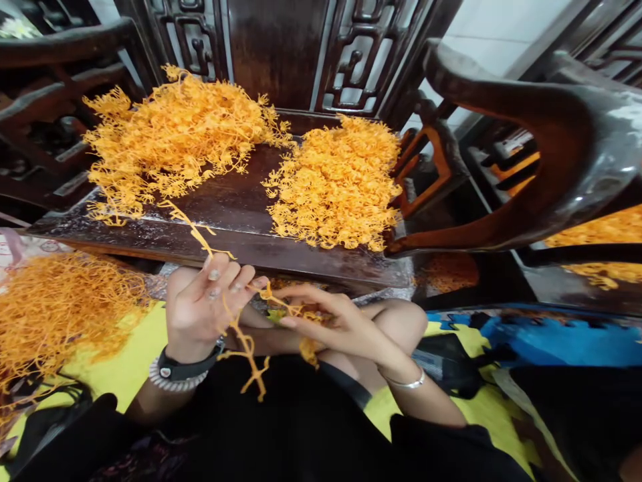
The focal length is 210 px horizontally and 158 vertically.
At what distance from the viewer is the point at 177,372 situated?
0.651 ft

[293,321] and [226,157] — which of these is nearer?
[293,321]

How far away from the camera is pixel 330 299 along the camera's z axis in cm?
22.2

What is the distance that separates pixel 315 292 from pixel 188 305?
0.123m

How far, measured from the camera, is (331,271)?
335 mm

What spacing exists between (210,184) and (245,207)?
112 mm

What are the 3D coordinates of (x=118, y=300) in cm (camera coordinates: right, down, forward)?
(-49.5, 19.5, 43.9)

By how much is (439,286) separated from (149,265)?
2.844 feet

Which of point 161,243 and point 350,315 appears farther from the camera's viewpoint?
point 161,243

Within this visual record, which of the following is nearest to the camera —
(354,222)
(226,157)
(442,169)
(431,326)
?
(442,169)

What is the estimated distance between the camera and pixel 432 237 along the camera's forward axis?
37.2 cm

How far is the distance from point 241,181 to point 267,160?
12.4cm

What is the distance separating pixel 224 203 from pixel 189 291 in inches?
10.41

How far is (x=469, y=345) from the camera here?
0.618 m

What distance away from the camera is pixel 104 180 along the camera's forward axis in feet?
0.945

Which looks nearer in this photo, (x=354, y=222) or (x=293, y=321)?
(x=293, y=321)

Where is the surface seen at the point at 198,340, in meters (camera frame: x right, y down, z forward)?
(-0.122, 0.131, 0.193)

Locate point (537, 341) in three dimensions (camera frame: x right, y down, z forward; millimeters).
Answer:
(590, 374, 728)

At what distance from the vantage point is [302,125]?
52.1 cm

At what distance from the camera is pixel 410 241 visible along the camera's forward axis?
0.371 m

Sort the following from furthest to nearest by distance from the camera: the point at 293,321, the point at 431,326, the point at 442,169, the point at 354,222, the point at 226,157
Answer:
1. the point at 431,326
2. the point at 226,157
3. the point at 354,222
4. the point at 442,169
5. the point at 293,321

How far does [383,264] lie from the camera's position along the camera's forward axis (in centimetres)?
36.3

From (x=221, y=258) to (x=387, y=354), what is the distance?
202 millimetres
